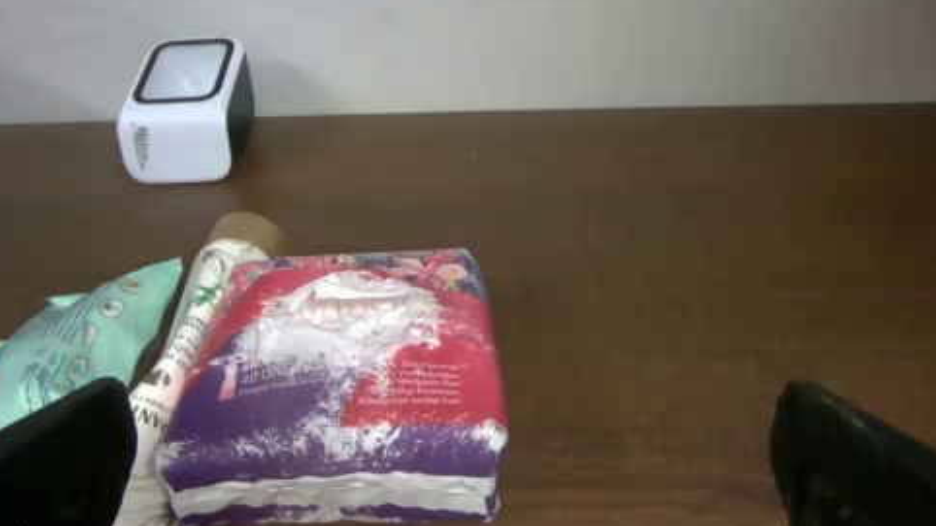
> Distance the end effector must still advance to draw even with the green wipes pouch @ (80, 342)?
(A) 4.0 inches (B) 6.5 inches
(B)
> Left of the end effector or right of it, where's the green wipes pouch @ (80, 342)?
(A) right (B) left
(B)
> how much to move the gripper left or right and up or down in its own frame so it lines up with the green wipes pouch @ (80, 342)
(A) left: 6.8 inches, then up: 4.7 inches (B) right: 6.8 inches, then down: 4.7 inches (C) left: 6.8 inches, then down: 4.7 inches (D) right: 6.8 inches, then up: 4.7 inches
(C)
